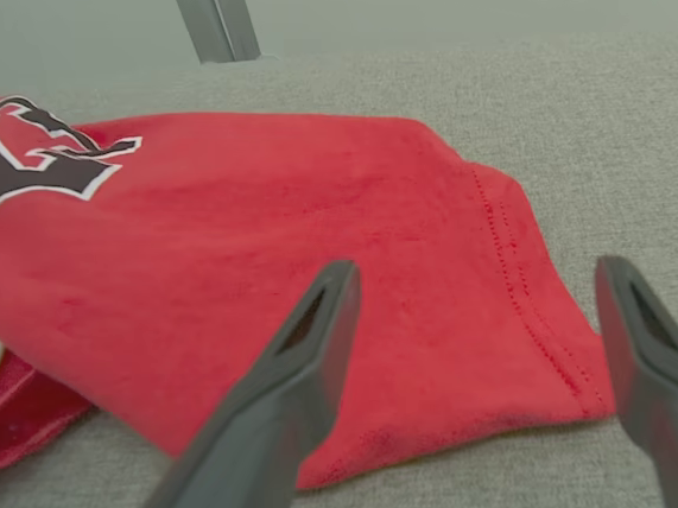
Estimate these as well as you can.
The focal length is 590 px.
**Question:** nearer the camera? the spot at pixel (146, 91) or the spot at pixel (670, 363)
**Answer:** The spot at pixel (670, 363).

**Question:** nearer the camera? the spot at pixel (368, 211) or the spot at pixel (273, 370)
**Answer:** The spot at pixel (273, 370).

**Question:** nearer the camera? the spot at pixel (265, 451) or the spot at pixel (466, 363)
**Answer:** The spot at pixel (265, 451).

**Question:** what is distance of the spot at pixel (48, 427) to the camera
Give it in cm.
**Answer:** Approx. 17.6 centimetres.

